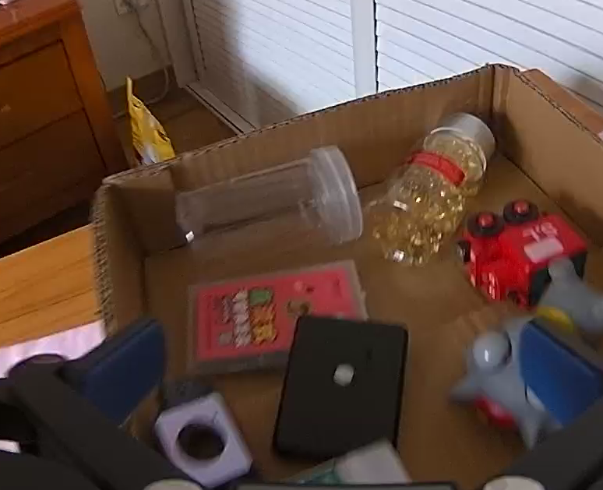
Prompt: Find the distance between the surface at [379, 23] and the camera. (in cm)
Response: The distance from the camera to the surface at [379, 23] is 74.4 centimeters.

Prompt: Does the gap between the lens and the surface at [421, 9] exceed 100 centimeters?
Response: No.

Prompt: Which of the surface at [488, 78] and the surface at [143, 117] is at the greater distance from the camera?
Response: Depth comparison of the surface at [488, 78] and the surface at [143, 117]: the farther is the surface at [143, 117].

Prompt: I'd like the distance from the camera to the surface at [148, 336]. (in cm)
Response: The surface at [148, 336] has a depth from the camera of 13.4 centimeters.

Prompt: Say which is more distant from the camera: the surface at [477, 426] or the surface at [125, 260].
Response: Between the surface at [477, 426] and the surface at [125, 260], the one lying at greater depth is the surface at [125, 260].

